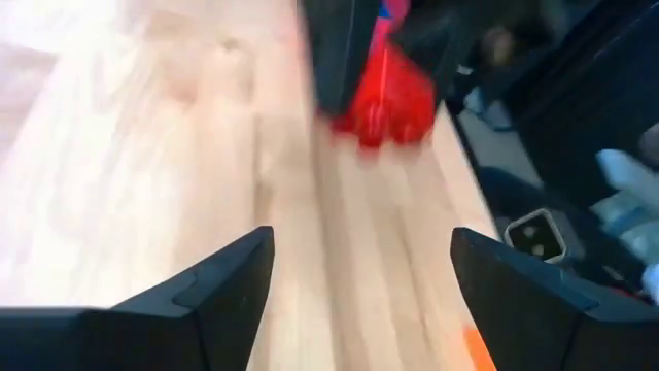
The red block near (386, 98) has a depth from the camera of 10.2 centimetres.
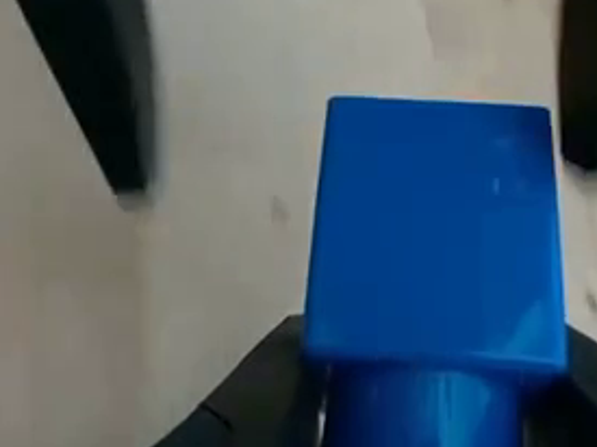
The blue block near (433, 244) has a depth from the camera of 8.3 centimetres.
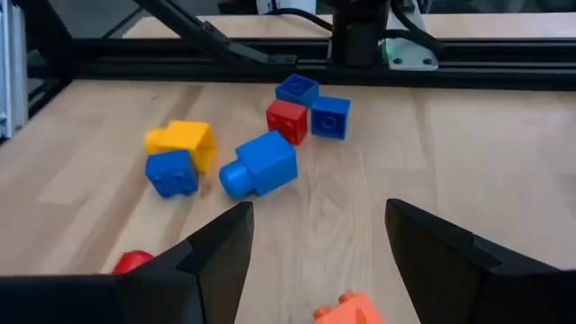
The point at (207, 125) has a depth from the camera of 25.0 centimetres.
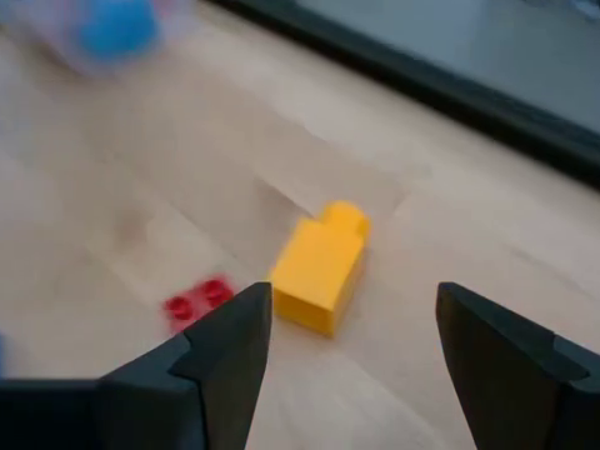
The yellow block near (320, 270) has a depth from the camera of 17.2 centimetres.
